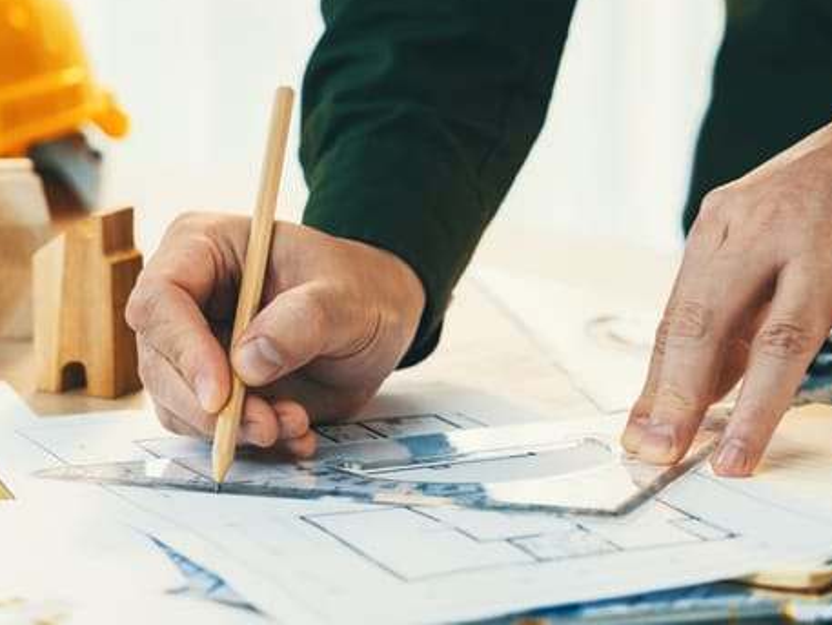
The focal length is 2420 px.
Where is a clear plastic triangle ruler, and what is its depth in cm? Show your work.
Location: (428, 469)
Endpoints: (40, 474), (707, 452)
Size in the image = sqrt((707 - 40)^2 + (474 - 452)^2) = 667 px
Real size ≈ 26.4 cm
Distance = focal length * real size / size in the image = 2420 * 26.4 / 667 = 95.8 cm
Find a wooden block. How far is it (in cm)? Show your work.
Location: (86, 307)
Endpoints: (88, 392), (93, 215)
Size in the image = sqrt((93 - 88)^2 + (392 - 215)^2) = 177 px
Real size ≈ 8.3 cm
Distance = focal length * real size / size in the image = 2420 * 8.3 / 177 = 113.5 cm
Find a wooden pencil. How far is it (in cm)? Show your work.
Location: (253, 274)
Endpoints: (217, 489), (286, 88)
Size in the image = sqrt((286 - 217)^2 + (489 - 88)^2) = 407 px
Real size ≈ 17.0 cm
Distance = focal length * real size / size in the image = 2420 * 17.0 / 407 = 101.1 cm
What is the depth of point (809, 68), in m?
1.478
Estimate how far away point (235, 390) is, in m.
0.972
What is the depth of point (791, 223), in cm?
98.0
